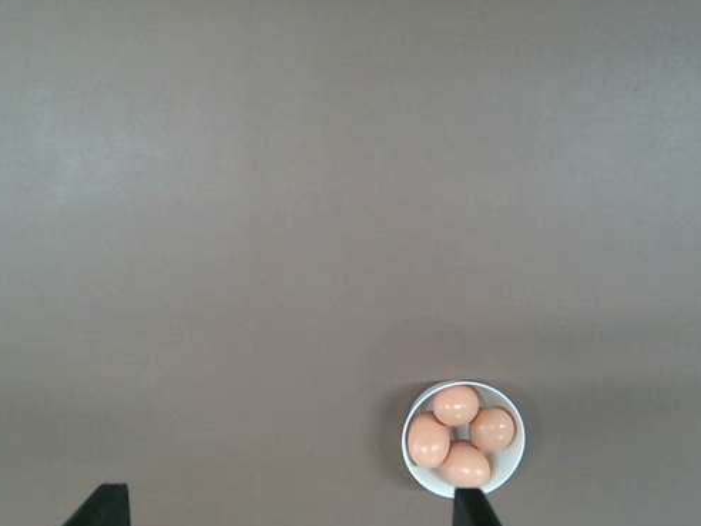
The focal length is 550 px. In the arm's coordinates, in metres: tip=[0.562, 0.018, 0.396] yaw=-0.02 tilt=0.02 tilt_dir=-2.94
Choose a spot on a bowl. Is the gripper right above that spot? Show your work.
Bowl: at (509, 473)
Spot straight below the gripper: (324, 311)
Gap right in the picture ≈ 0.176 m
Gap up in the picture ≈ -0.155 m
Picture right, in the arm's axes = (cos(yaw), sin(yaw)) = (cos(-0.02), sin(-0.02)) = (1.000, -0.020)
Picture up, in the arm's axes = (-sin(yaw), cos(yaw)) = (0.020, 1.000)
Move = gap right × picture right + gap up × picture up = 0.176 × (1.000, -0.020) + (-0.155) × (0.020, 1.000) = (0.173, -0.159) m
Goal = tip + move = (0.562, 0.018) + (0.173, -0.159) = (0.735, -0.141) m
Distance to move = √(0.173² + (-0.159)²) = 0.235 m
Lined up (within 0.02 m)? 0.235 ≥ 0.02, so no
